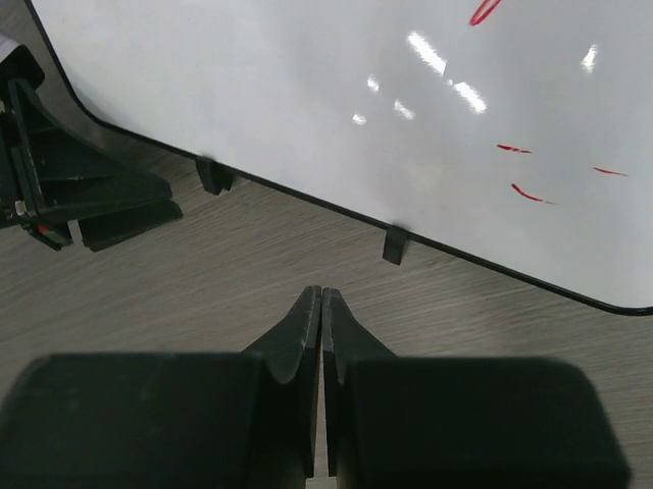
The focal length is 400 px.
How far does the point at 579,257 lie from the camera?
22.1 centimetres

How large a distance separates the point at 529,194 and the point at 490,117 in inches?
1.88

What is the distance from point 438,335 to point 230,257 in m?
0.178

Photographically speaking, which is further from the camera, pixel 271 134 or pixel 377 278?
pixel 377 278

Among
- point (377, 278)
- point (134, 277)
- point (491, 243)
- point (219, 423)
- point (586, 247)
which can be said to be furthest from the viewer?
point (134, 277)

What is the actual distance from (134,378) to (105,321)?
0.432m

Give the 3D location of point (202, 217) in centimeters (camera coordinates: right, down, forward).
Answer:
(-10.7, -2.3, 34.0)

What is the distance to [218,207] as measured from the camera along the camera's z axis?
33.3 centimetres

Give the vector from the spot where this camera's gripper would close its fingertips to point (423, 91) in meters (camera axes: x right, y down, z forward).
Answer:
(0.050, -0.093, 0.046)

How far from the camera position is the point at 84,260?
0.402m

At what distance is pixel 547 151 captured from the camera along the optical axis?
192 mm

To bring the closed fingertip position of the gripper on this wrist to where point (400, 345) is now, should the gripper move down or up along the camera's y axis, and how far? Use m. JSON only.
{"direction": "down", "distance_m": 0.057}

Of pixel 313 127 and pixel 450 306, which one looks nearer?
pixel 313 127

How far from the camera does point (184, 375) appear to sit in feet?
0.112

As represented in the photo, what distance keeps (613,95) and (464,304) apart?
15.1 centimetres

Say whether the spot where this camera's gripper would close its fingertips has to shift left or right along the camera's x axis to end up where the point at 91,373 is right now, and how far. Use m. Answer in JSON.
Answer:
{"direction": "left", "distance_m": 0.018}

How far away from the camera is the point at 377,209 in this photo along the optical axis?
0.850ft

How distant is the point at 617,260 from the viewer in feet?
0.696

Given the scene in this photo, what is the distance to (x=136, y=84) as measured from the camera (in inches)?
10.57

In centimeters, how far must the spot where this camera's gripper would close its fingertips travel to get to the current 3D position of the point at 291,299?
17.6

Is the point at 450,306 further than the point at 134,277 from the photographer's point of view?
No

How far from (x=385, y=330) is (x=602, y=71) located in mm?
203

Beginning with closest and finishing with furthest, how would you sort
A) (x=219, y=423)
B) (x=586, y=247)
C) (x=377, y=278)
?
(x=219, y=423) → (x=586, y=247) → (x=377, y=278)

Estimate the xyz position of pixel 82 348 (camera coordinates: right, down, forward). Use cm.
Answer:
(-26.4, 11.3, 42.5)

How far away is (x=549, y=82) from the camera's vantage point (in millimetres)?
173

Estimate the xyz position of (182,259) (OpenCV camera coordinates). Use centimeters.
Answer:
(-13.0, 1.4, 35.6)

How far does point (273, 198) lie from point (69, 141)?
14.9 centimetres
